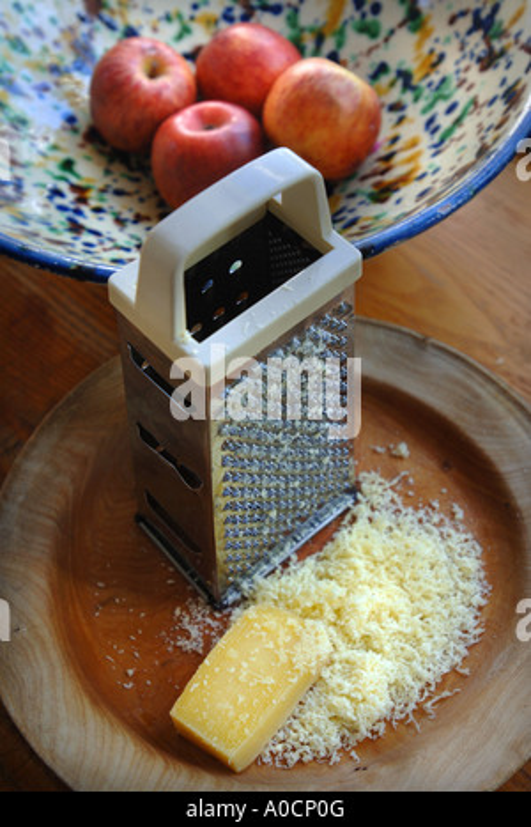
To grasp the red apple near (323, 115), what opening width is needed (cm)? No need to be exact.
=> 6 centimetres
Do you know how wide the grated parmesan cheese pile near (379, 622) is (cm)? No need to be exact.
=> 9 centimetres
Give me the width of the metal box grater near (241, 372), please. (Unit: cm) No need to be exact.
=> 10 centimetres
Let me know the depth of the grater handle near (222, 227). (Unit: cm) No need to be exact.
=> 61 centimetres
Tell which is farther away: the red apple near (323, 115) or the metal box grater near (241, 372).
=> the red apple
